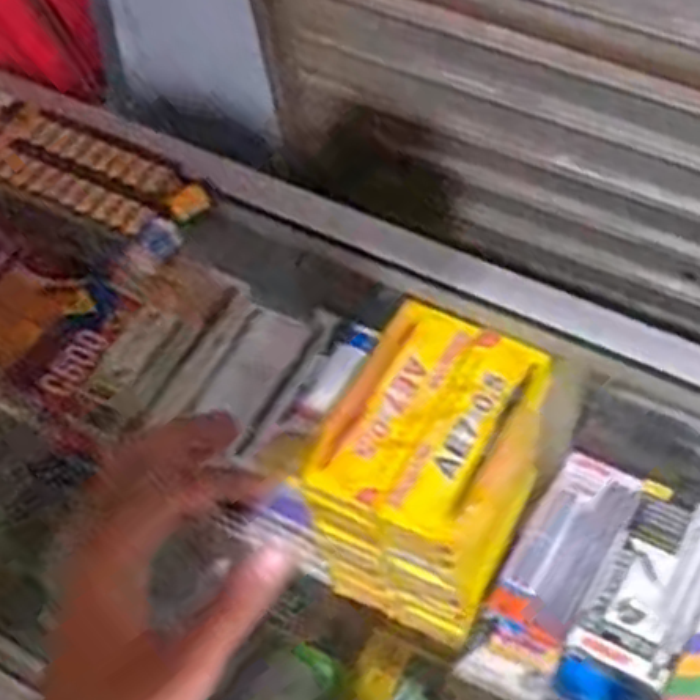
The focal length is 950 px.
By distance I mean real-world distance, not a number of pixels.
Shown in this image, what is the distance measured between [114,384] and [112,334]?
40mm

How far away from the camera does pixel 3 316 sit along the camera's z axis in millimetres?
950

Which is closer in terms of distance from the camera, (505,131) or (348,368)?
(348,368)

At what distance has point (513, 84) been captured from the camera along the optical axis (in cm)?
96.4

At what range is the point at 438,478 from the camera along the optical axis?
1.904ft

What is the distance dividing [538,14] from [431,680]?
62.4 centimetres

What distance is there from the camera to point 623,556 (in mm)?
639

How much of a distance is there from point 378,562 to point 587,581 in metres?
0.146

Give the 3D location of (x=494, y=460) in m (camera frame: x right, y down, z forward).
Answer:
(0.092, 0.070, 0.592)

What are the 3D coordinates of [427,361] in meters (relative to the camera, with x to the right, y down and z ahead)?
(0.052, 0.009, 0.635)

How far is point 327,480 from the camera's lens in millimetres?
594

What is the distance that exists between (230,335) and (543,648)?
0.338 m

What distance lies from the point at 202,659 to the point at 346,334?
38.6 centimetres

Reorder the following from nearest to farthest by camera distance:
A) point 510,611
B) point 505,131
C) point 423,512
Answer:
point 423,512, point 510,611, point 505,131

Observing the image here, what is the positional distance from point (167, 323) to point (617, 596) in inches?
15.64

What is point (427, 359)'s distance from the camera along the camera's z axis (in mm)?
635

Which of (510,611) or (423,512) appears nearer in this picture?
(423,512)

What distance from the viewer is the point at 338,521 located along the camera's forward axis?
61.5 centimetres

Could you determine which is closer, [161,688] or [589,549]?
[161,688]

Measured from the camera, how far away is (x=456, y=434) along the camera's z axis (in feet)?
1.964

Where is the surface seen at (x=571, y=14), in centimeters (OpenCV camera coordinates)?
(20.0, -29.6, 87.9)

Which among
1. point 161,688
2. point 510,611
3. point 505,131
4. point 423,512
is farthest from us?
point 505,131

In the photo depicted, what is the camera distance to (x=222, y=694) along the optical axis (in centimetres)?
84.7
